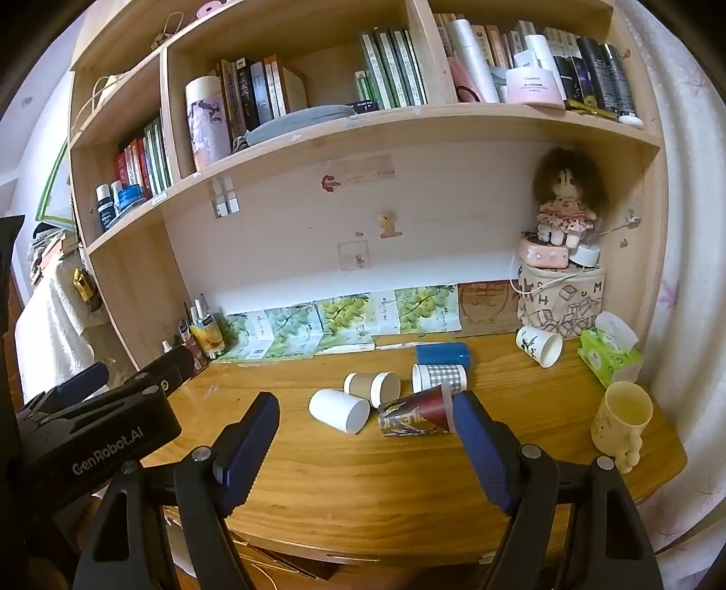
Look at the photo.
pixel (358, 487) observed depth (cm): 35.4
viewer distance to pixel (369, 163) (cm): 54.8
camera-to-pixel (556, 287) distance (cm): 48.1
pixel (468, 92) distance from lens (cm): 24.3
